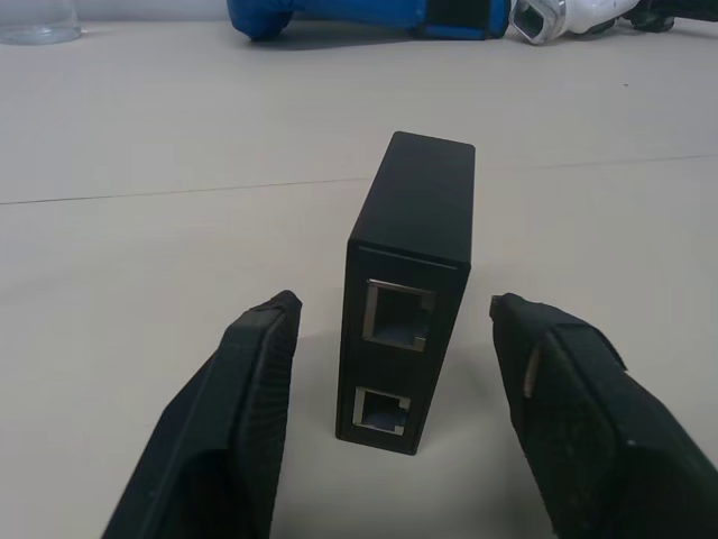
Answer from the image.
Seen from the camera, the surface at (552, 489) lies at a depth of 7 centimeters.
Measured from the camera, the surface at (578, 37) sits behind the small black box at (408, 225) by 36 centimeters.
The image puts the surface at (421, 257) at a depth of 8 centimeters.
Relative to the camera, the surface at (294, 322) sits at a depth of 10 centimeters.
The camera sees the surface at (375, 326) at a depth of 8 centimeters.
Measured from the camera, the surface at (490, 43) is 42 centimeters away.
The distance of the small black box at (408, 225) from the surface at (375, 326) is about 2 centimeters.
distance from the surface at (552, 489) to the surface at (294, 322) is roughly 6 centimeters
